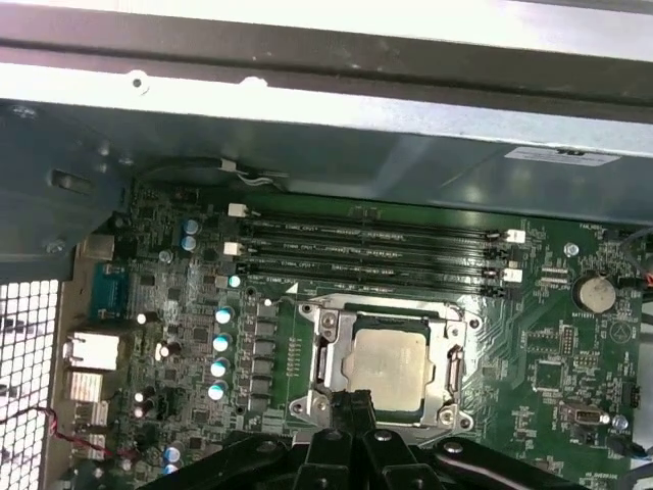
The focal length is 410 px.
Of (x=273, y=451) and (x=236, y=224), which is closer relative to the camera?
(x=273, y=451)

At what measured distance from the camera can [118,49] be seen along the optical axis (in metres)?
0.078

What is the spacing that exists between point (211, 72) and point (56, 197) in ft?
0.320

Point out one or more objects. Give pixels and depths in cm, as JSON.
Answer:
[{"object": "cpu", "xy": [388, 364], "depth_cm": 21.8}]

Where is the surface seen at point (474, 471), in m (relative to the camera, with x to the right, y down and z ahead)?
(0.037, 0.055, 0.099)

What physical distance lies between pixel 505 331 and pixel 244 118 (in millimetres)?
202

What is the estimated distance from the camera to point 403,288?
22.5cm

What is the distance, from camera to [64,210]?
0.149m

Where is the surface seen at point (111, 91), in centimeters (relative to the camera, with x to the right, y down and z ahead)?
(-4.2, -3.1, 7.9)

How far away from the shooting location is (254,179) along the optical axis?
0.671 ft

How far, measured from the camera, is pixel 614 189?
0.153 m

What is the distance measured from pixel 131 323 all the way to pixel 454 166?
184 mm

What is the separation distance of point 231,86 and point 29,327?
15.7cm

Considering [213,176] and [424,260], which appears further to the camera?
[424,260]

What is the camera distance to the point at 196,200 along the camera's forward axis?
0.746 feet

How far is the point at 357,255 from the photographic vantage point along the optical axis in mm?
225

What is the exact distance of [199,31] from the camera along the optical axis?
7.8 cm

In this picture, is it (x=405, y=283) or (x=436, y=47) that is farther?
(x=405, y=283)
